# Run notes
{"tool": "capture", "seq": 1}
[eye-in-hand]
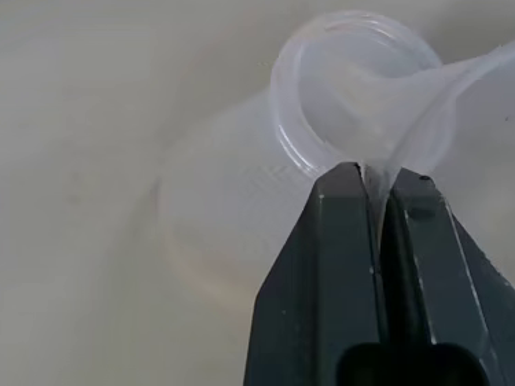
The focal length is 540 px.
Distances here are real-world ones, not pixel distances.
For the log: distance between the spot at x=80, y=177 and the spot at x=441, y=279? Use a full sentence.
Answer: The direct distance between the spot at x=80, y=177 and the spot at x=441, y=279 works out to 19.6cm.
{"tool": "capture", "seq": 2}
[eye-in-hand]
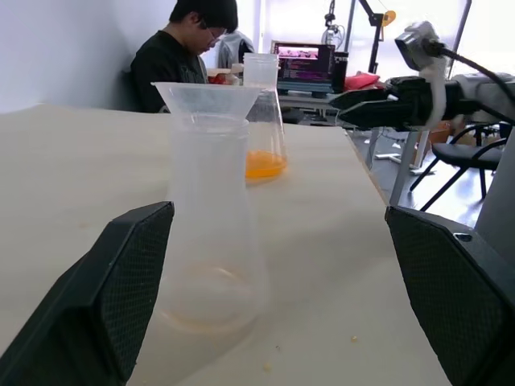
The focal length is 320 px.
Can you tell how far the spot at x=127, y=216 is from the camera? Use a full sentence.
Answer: The spot at x=127, y=216 has a depth from the camera of 8.2cm.
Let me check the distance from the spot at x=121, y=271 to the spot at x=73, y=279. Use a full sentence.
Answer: The Euclidean distance from the spot at x=121, y=271 to the spot at x=73, y=279 measures 0.9cm.
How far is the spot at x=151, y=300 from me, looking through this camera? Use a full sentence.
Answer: Along the camera's viewing axis, the spot at x=151, y=300 is 8.2cm out.
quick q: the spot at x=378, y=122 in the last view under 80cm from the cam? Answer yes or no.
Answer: yes
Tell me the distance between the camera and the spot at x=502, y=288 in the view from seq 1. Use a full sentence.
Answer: Relative to the camera, the spot at x=502, y=288 in the view from seq 1 sits at a depth of 6.4cm.
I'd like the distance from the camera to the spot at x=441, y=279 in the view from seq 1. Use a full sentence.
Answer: Judging by eye, the spot at x=441, y=279 in the view from seq 1 is 6.4cm from the camera.
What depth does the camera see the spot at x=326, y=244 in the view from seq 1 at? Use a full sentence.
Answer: Looking through the camera, the spot at x=326, y=244 in the view from seq 1 is about 6.9cm away.
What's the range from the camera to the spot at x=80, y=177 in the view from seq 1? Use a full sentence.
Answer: The z-distance from the camera to the spot at x=80, y=177 in the view from seq 1 is 23.5cm.
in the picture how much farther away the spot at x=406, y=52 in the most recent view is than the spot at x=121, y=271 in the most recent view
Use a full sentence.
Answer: From the viewpoint, the spot at x=406, y=52 in the most recent view is farther than the spot at x=121, y=271 in the most recent view by approximately 26.9cm.
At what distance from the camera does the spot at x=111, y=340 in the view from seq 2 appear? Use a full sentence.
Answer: Looking through the camera, the spot at x=111, y=340 in the view from seq 2 is about 6.1cm away.
